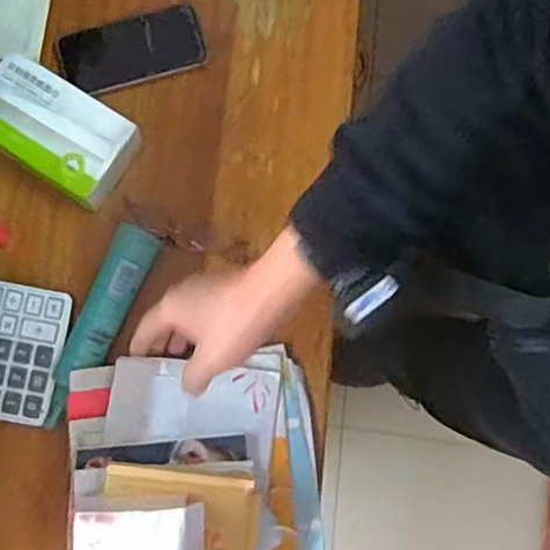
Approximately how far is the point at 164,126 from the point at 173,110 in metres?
0.02

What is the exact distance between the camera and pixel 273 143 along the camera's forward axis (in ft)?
2.32

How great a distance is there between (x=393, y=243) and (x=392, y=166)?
57 mm

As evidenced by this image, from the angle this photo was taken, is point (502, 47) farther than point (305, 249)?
No

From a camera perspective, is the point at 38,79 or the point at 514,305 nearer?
the point at 514,305

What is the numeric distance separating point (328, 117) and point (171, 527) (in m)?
0.44

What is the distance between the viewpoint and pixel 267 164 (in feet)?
2.30

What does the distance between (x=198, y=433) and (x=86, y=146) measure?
295 mm

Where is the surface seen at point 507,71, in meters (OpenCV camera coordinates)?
(0.136, -0.121, 0.395)

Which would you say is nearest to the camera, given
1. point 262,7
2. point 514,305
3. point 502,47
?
point 502,47

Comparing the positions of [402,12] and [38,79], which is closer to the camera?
[38,79]

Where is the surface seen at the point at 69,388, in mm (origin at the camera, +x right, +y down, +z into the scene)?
(-196, 108, 619)

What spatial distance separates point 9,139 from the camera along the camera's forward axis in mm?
601

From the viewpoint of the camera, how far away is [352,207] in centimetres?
45.7

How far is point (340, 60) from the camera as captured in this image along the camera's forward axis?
2.371 feet

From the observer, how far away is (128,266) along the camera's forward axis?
0.64 m

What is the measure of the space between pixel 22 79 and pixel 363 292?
15.44 inches

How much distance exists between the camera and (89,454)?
23.84 inches

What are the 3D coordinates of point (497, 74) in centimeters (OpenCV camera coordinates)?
(13.1, -12.0, 39.8)

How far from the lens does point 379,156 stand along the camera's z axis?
0.44 m

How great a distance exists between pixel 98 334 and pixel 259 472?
0.20 m

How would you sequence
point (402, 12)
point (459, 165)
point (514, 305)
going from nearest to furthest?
point (459, 165), point (514, 305), point (402, 12)

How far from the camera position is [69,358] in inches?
24.38
